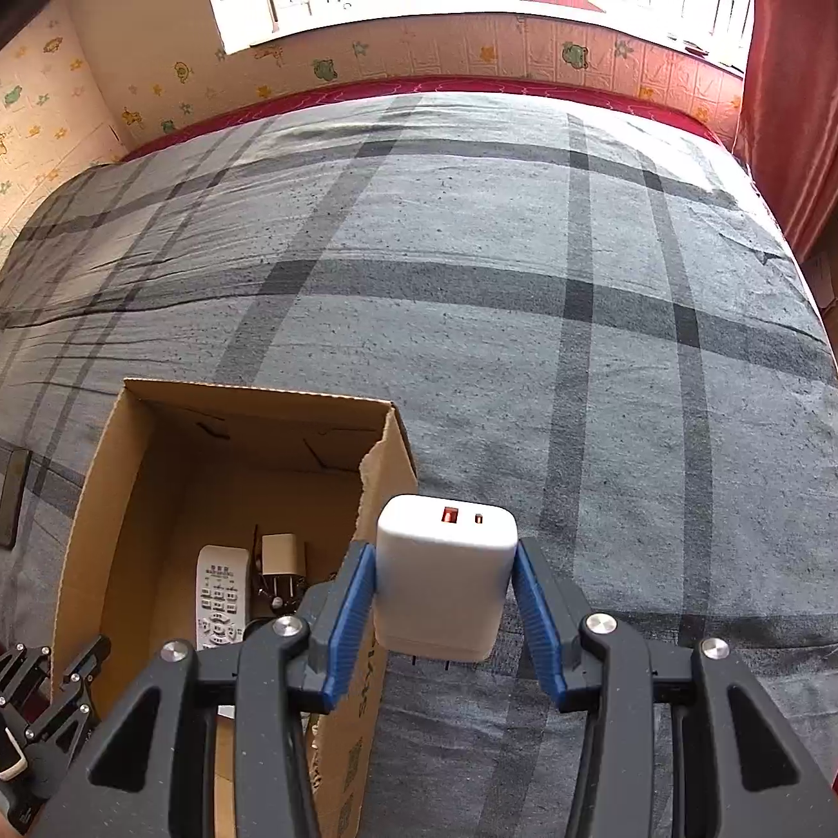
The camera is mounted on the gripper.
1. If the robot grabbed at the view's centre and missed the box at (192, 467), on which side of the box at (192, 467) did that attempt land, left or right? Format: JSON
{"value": "right"}
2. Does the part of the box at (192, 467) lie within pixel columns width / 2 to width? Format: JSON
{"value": "no"}
